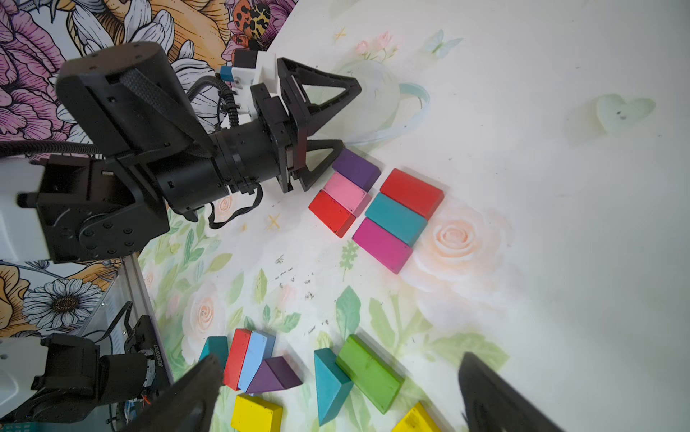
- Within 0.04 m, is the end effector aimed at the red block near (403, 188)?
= No
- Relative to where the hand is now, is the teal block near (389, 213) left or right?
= right
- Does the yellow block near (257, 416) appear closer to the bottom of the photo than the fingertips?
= Yes
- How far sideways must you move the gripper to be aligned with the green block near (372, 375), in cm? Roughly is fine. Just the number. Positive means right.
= +3
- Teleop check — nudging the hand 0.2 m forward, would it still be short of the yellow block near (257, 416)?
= No
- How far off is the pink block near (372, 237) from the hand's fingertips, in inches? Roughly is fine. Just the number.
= 7
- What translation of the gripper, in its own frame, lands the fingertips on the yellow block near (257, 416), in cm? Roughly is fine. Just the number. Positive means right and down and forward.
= (-9, +21, +9)
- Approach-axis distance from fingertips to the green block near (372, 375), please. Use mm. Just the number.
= 77
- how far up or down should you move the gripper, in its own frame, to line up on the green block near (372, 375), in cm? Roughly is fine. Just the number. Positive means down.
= +12
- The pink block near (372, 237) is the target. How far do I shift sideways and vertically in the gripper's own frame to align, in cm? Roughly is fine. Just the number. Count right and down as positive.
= (+3, +4)
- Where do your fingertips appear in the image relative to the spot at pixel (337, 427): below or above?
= Above
